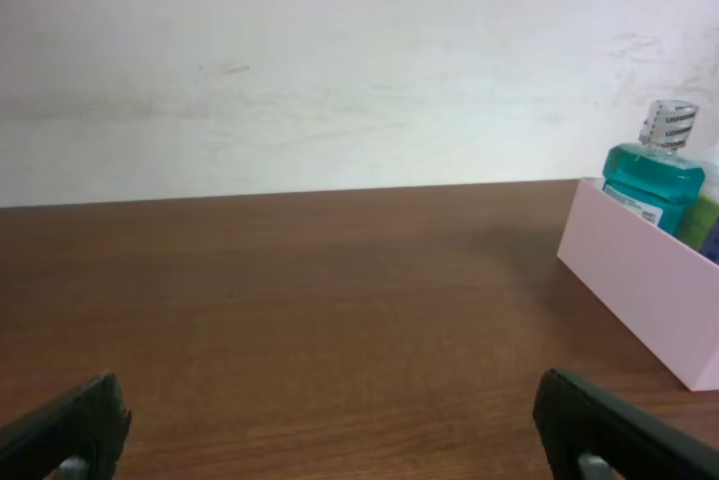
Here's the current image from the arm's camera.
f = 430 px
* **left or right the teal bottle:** Right.
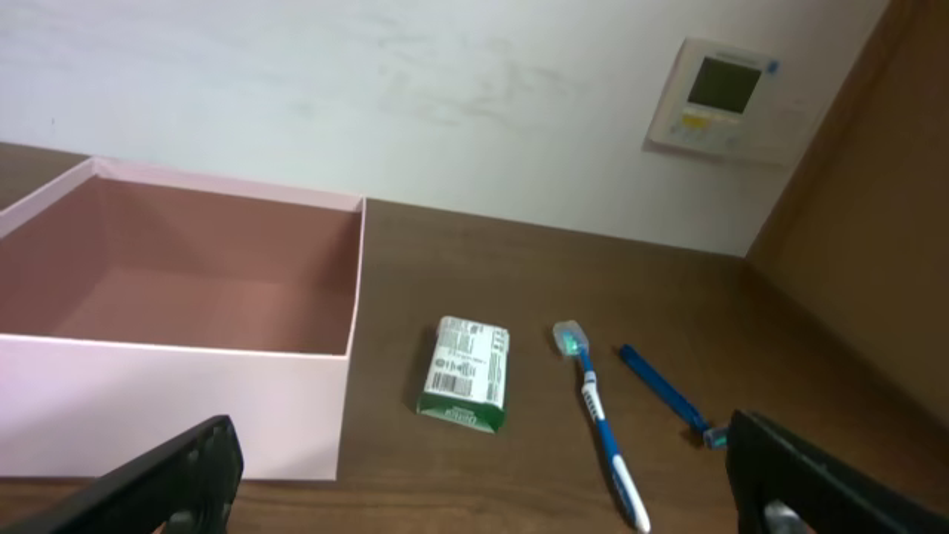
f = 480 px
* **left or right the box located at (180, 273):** Left.
